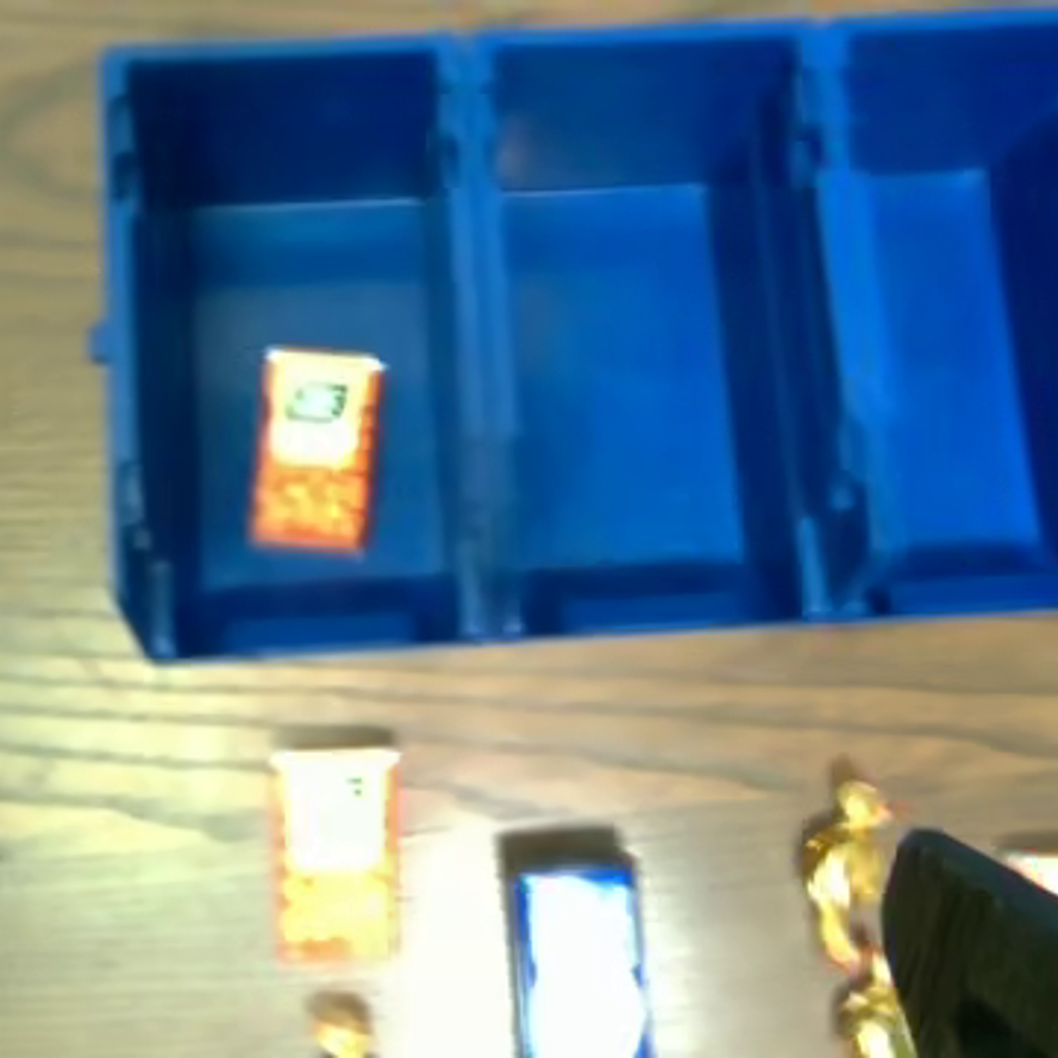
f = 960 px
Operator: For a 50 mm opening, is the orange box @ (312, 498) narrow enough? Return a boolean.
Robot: true
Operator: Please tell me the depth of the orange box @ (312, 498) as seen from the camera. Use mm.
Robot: around 300 mm
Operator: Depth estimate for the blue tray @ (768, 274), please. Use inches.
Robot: around 11.4 in
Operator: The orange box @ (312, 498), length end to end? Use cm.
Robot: around 6.3 cm
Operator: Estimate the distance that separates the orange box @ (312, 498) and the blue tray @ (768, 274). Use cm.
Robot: around 15.6 cm
